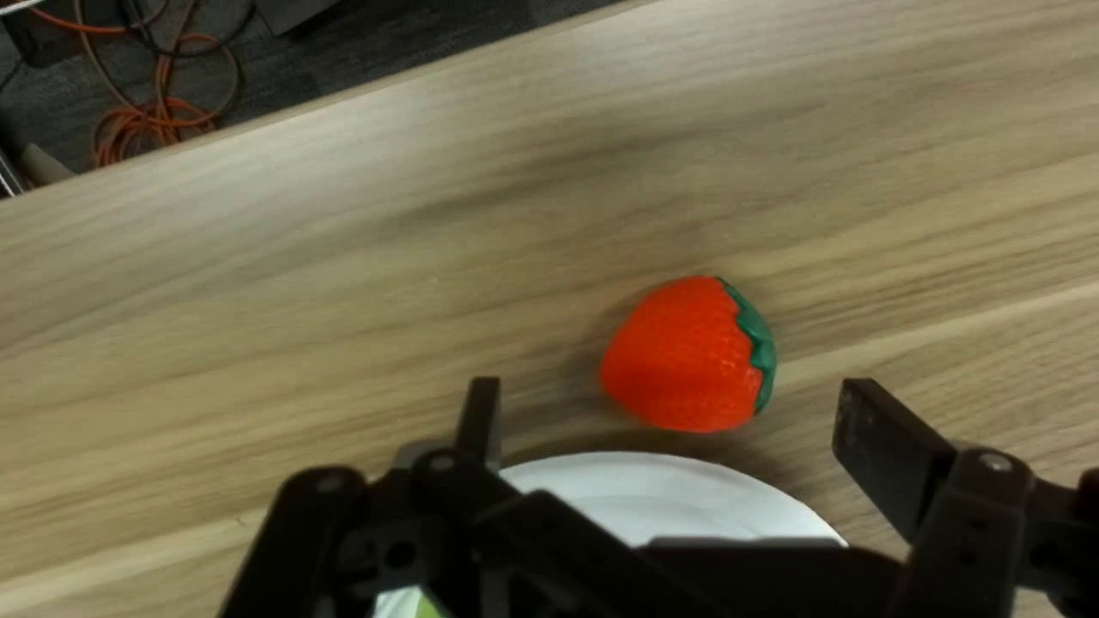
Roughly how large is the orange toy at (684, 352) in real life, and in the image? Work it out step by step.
Physical size ≈ 4.4 cm
Edges: (633, 311), (759, 411)
Size in the image = √((759 − 633)² + (411 − 311)²) = 161 px
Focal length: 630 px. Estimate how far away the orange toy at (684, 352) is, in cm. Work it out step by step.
Distance from the camera = focal length × physical size ÷ size in the image = 630 × 4.4 ÷ 161 = 17.2 cm
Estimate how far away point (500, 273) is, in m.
0.20
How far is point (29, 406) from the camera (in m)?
0.20
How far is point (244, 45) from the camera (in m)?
1.16
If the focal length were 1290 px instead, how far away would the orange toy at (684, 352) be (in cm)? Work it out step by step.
Distance from the camera = focal length × physical size ÷ size in the image = 1290 × 4.4 ÷ 161 = 35.3 cm
